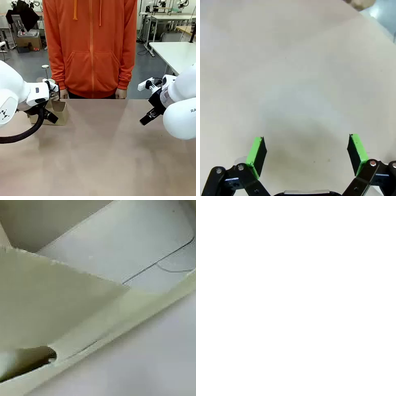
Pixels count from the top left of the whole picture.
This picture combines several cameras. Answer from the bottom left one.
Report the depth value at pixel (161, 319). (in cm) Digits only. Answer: 24.1
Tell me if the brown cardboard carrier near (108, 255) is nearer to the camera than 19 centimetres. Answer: No
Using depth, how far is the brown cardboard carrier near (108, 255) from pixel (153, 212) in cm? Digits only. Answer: 4.3
